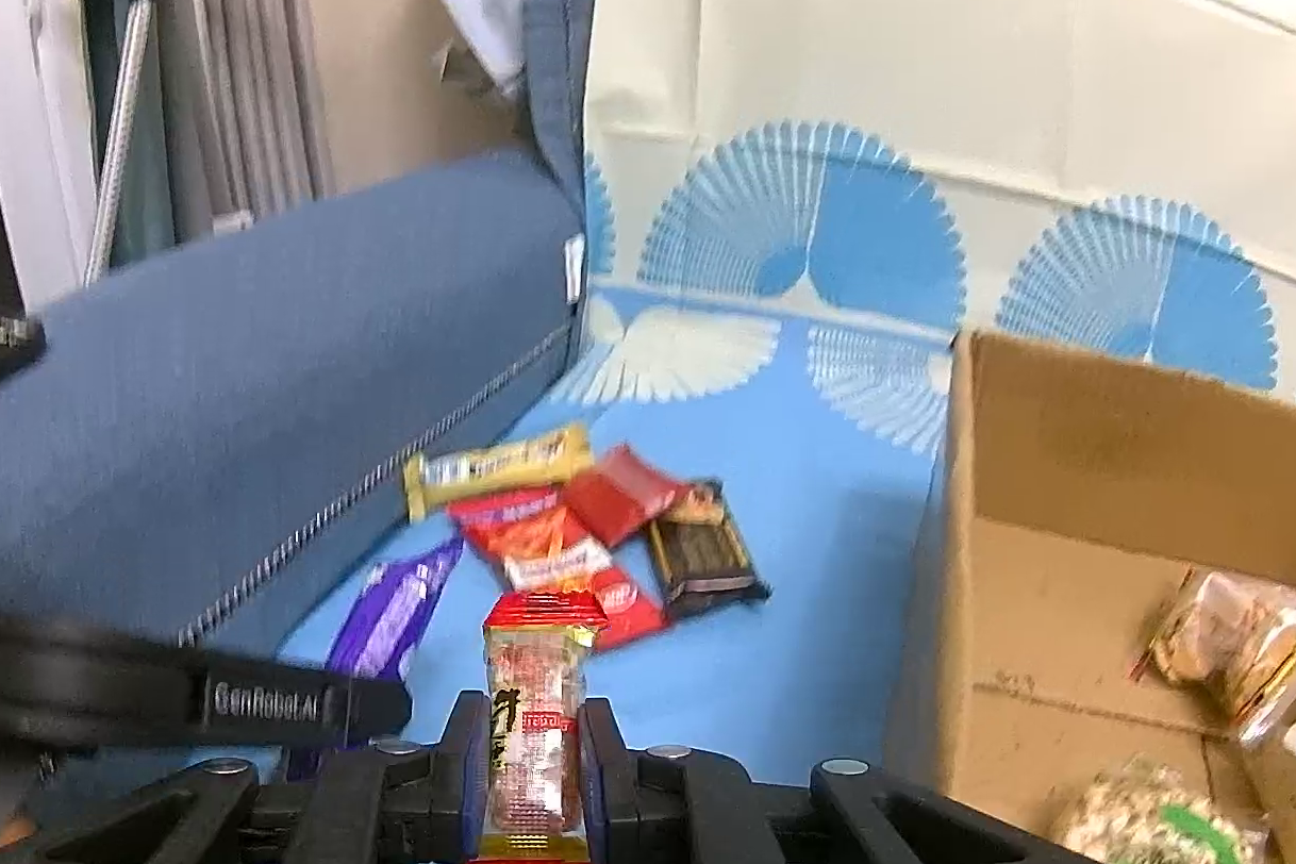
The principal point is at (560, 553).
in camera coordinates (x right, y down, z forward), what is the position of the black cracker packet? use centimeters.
(8.3, 1.4, 39.5)
